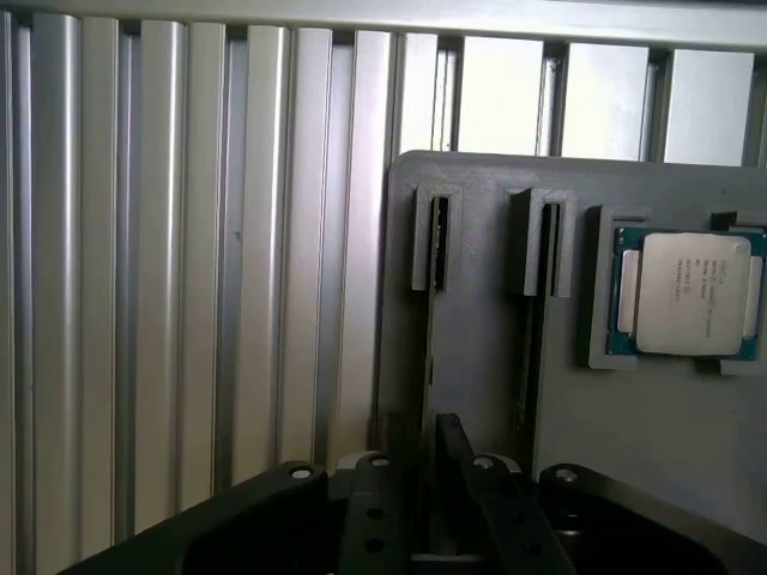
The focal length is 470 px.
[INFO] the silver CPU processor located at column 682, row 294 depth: 6.4 inches
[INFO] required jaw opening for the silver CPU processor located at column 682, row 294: 1.9 inches
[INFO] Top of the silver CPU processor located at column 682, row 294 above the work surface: 0.8 inches
